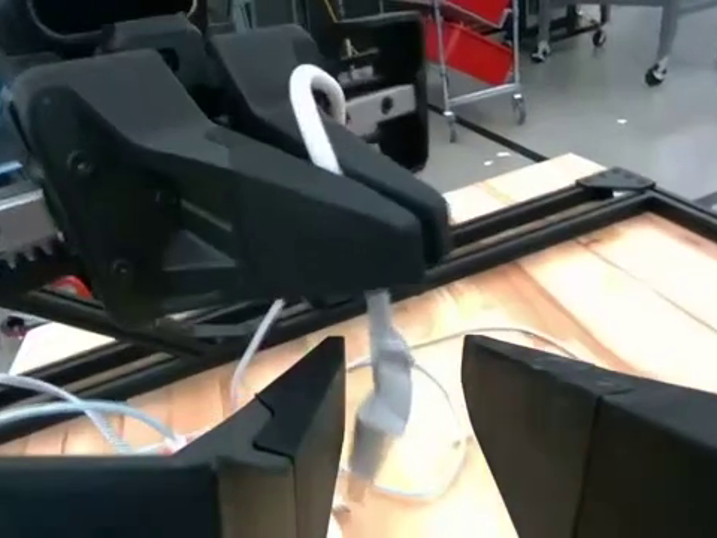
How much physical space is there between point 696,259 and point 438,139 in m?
2.500

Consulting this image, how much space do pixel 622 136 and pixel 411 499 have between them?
8.479 ft

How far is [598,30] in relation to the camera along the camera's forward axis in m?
3.850

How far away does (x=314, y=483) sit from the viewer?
0.067 metres

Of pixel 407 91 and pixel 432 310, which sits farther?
pixel 432 310

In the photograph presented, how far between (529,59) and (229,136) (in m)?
4.250

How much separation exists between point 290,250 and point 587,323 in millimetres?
389

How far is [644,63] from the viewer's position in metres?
3.212

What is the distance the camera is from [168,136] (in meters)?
0.098

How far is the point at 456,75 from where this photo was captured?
3138 mm

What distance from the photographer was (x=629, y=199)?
0.534m

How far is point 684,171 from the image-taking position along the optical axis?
2037mm

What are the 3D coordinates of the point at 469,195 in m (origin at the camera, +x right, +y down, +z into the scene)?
(0.147, -0.098, 0.643)

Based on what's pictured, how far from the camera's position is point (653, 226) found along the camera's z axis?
0.512 metres

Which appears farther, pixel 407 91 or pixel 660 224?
pixel 660 224

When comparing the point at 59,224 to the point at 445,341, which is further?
the point at 445,341

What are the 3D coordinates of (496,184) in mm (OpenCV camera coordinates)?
(185, -113, 652)
